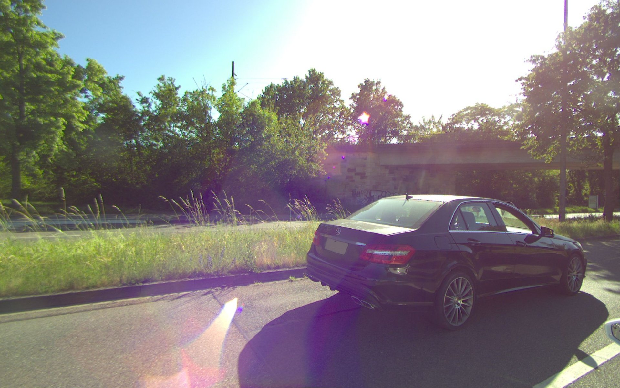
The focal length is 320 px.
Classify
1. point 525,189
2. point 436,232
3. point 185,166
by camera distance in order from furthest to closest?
point 525,189 > point 185,166 > point 436,232

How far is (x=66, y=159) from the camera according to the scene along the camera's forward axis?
20458 millimetres

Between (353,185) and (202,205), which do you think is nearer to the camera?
(202,205)

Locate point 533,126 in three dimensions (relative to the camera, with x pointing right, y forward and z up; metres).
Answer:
(10.81, 15.53, 3.28)

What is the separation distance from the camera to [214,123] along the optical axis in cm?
2339

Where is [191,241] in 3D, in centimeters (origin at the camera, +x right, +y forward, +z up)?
(-261, 685, -93)

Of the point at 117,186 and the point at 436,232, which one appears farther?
the point at 117,186

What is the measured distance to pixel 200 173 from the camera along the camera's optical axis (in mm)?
25164

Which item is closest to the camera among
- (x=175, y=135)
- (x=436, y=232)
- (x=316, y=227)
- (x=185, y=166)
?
(x=316, y=227)

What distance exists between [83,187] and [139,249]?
90.5 ft

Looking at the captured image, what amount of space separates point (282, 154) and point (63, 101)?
14455mm

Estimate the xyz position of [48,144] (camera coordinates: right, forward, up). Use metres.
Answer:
(-14.58, 17.57, 2.78)

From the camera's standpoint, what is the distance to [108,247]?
5732mm

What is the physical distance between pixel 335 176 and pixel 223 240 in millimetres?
25342

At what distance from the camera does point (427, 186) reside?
1348 inches

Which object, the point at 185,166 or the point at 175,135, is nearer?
the point at 185,166

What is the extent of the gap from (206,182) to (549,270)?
950 inches

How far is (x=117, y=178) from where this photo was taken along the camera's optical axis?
25.7 metres

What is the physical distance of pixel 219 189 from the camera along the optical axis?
89.6 ft

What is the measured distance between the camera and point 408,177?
32781mm

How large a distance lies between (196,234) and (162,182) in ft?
70.8

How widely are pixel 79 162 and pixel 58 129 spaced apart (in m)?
5.62

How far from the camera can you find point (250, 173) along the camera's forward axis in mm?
24940
